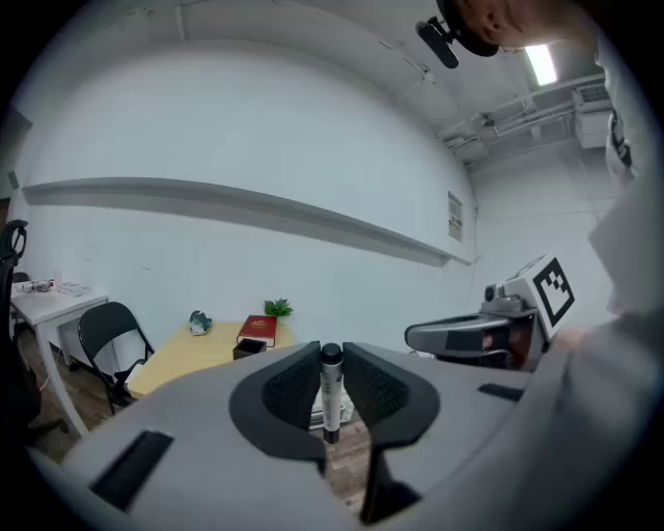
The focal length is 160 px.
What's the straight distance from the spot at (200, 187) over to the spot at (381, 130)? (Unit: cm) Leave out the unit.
146.8
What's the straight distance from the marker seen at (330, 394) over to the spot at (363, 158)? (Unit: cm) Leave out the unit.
131.5
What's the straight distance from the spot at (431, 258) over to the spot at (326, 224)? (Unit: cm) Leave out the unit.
131.8
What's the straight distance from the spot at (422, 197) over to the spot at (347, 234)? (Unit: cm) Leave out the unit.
89.5
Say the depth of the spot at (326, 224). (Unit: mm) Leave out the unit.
1082
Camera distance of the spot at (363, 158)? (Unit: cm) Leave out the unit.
102.6
